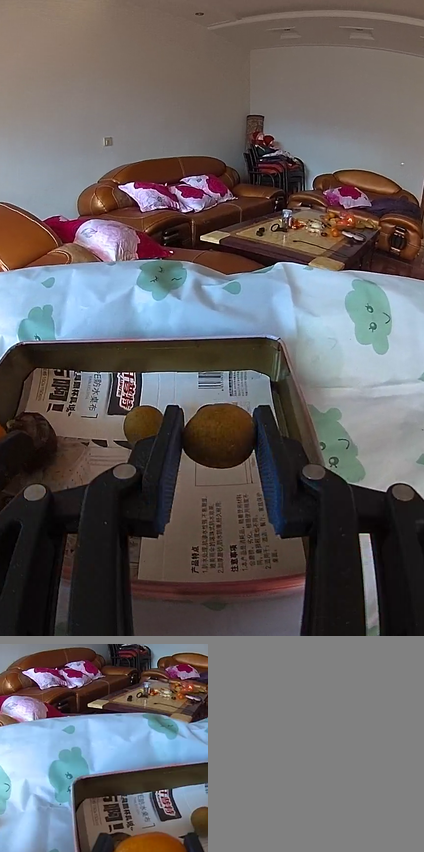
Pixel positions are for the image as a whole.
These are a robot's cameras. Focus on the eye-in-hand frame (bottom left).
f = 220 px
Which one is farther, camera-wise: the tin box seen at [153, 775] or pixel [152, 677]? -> pixel [152, 677]
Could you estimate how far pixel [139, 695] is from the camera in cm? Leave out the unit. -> 184.7
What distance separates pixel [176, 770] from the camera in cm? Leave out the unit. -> 20.0
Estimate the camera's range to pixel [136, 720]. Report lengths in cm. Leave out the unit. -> 25.3
